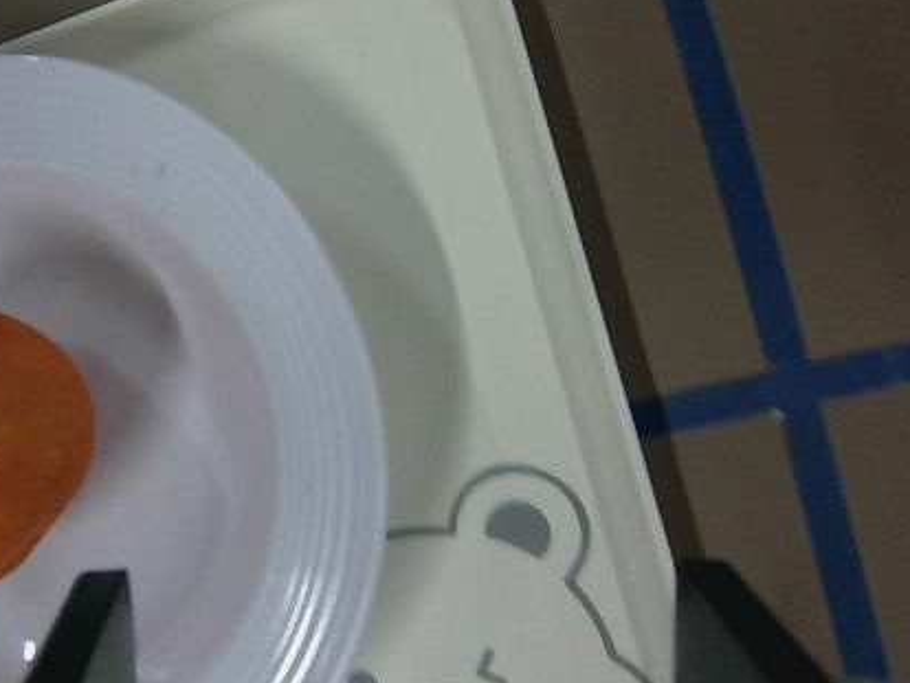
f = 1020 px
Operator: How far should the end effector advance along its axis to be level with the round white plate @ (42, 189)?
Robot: around 0.124 meters
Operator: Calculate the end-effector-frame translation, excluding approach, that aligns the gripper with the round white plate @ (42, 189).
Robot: 0.089 meters to the left; 0.059 meters up
